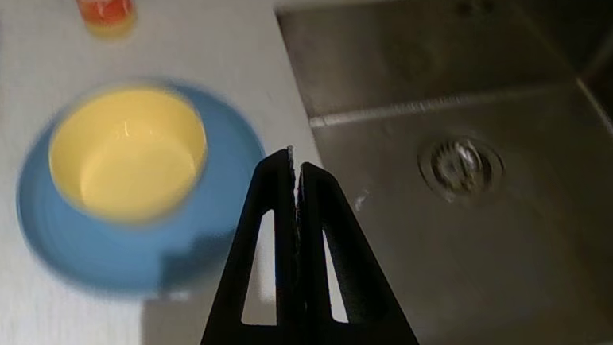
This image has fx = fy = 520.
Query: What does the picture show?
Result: A black gripper is seen over a pale counter with crockery on it, next to a metal sink.
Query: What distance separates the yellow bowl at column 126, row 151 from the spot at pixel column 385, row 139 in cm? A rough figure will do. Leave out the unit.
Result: 42
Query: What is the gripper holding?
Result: The gripper doesn't appear to be holding anything; its black fingers are closed together.
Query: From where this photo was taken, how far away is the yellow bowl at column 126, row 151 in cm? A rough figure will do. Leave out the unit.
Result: 43
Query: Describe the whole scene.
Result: On the left, a yellow bowl sits on a blue plate on a pale counter, with part of an orange and red item at the top edge. On the right is a metal sink with a round drain. The black fingers of a gripper reach in from the bottom, and the image is somewhat blurry.
